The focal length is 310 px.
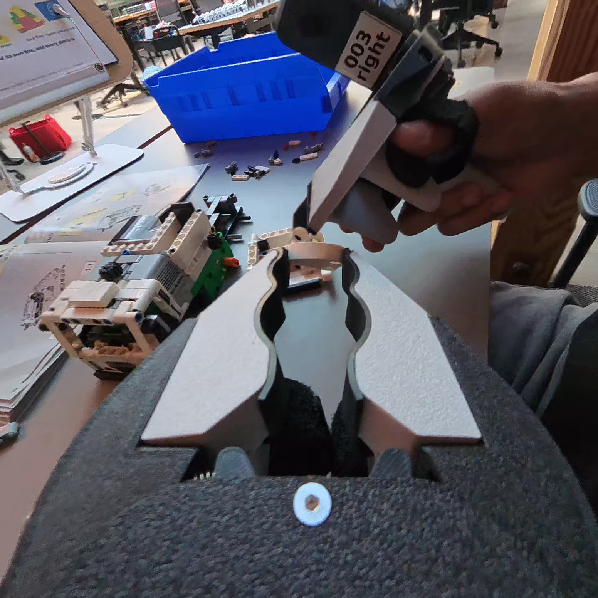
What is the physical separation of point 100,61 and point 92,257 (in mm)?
337

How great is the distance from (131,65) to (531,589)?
26.59 inches

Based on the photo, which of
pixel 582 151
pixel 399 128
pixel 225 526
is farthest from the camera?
pixel 582 151

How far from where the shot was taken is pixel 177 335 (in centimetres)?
9.1

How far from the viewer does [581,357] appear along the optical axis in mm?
220

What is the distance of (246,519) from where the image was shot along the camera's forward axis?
50 millimetres

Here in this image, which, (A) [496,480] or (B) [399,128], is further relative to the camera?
(B) [399,128]

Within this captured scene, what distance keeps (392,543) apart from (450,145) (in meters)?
0.173

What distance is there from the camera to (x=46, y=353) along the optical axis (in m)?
0.270

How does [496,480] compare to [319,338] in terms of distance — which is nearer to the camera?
[496,480]

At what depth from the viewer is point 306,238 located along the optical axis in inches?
5.98

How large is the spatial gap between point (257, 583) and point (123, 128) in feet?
2.858

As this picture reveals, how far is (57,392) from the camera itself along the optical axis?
0.251 metres

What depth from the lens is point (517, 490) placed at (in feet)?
0.178

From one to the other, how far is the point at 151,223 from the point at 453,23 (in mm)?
3944

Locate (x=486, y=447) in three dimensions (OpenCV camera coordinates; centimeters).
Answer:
(3.8, 2.9, 6.1)

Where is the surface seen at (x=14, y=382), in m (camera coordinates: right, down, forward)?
(-0.217, 0.062, 0.256)

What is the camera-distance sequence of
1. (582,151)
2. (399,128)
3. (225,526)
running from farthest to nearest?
(582,151)
(399,128)
(225,526)

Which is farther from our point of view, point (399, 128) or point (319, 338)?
point (319, 338)

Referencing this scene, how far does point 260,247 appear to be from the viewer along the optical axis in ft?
0.874

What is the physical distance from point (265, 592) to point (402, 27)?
0.868 feet

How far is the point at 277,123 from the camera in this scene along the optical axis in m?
0.475

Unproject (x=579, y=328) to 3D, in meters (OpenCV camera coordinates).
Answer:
(0.235, 0.023, 0.245)
